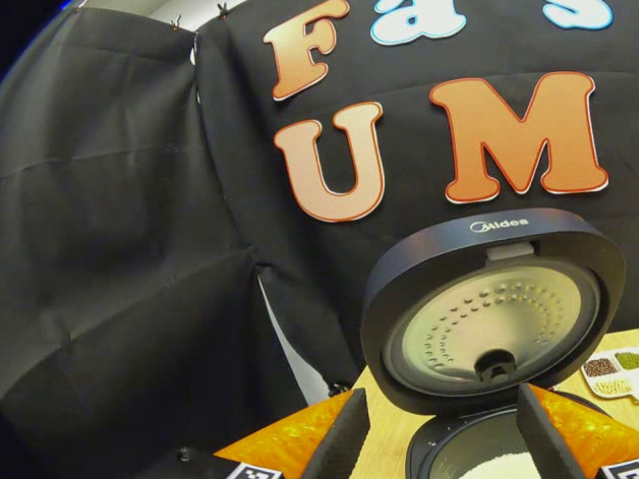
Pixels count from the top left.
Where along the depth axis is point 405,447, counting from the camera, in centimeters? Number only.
41.5
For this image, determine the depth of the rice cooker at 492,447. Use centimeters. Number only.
27.0
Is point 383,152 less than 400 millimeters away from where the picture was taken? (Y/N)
N.
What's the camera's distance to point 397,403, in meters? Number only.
0.285
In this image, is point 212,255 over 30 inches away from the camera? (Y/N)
Y.
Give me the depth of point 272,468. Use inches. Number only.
3.0
